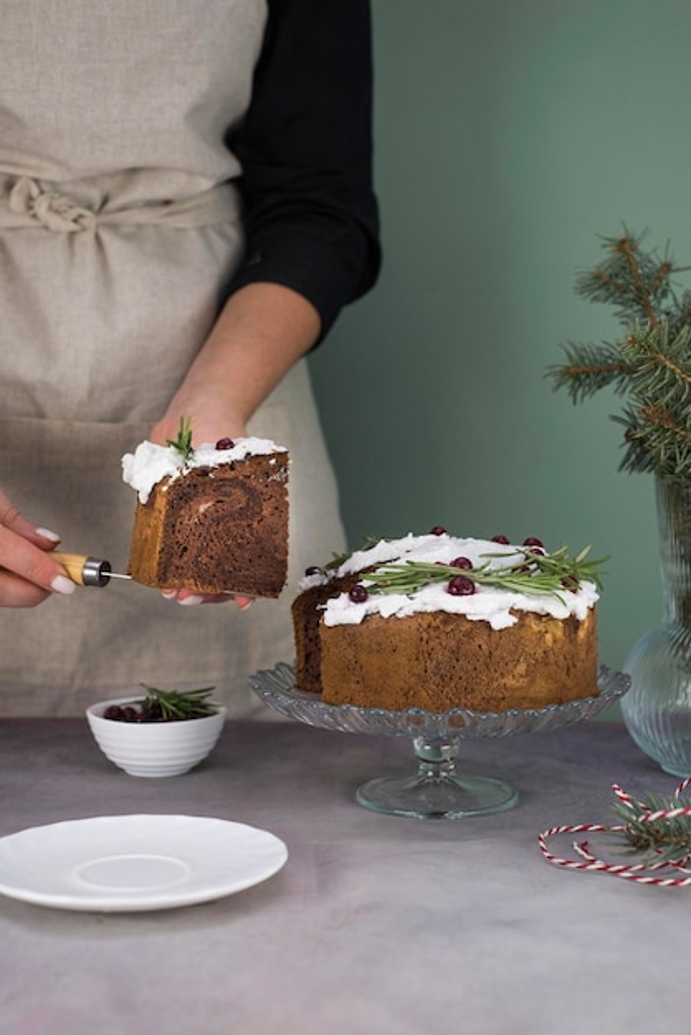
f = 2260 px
Query: Let me know the length of the rosemary sprig at (493, 576). Give it in feet.
Result: I'd put the rosemary sprig at (493, 576) at 0.5 ft.
Query: Estimate the actual length of the glass cake stand at (432, 741). Give it in feet.
Result: It's about 0.8 ft long.
Query: The round cake at (448, 625) — how long is it? Give it in feet.
Result: I'd guess 0.7 ft.
Query: What does the slice of chocolate cake at (210, 516) measure across? Give it in feet.
Result: About 0.4 ft, judging by the image.
Query: How far does the rosemary sprig at (493, 576) lie from the point of view of this shot? Give it in feet.
Result: Approximately 4.9 ft.
